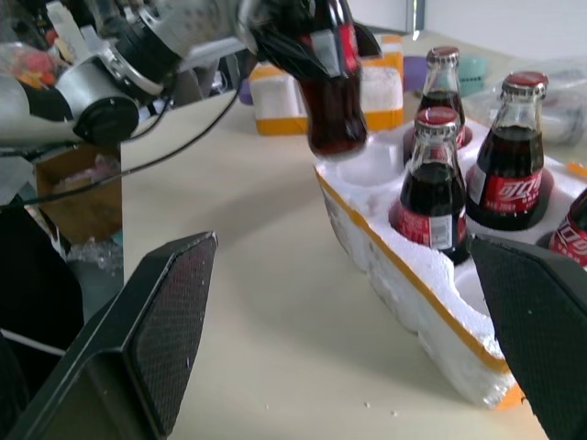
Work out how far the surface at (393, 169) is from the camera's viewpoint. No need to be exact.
36 cm
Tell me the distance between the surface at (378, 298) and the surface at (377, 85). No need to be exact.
34 cm
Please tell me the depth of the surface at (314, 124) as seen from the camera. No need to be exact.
32 cm
